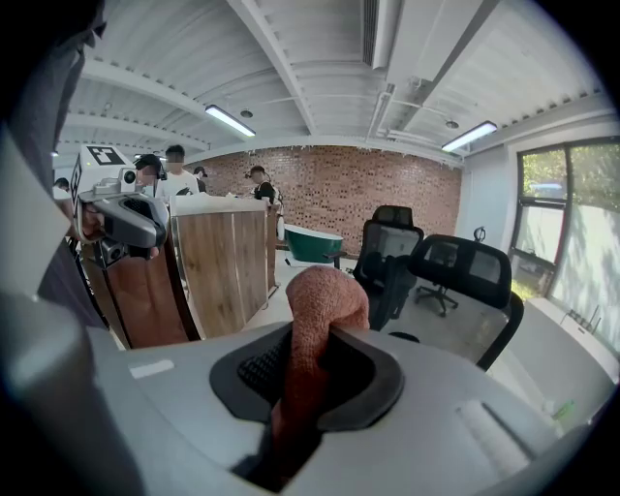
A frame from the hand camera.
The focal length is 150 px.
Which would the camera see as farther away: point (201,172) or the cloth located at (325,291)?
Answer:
point (201,172)
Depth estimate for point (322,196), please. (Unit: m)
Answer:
approximately 3.03m
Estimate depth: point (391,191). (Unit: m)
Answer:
approximately 2.71m
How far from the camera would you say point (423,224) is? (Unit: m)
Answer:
approximately 2.72m
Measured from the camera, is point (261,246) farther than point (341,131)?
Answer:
no
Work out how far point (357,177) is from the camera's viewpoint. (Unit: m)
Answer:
approximately 2.79m
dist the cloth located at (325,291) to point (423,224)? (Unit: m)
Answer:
approximately 3.65m
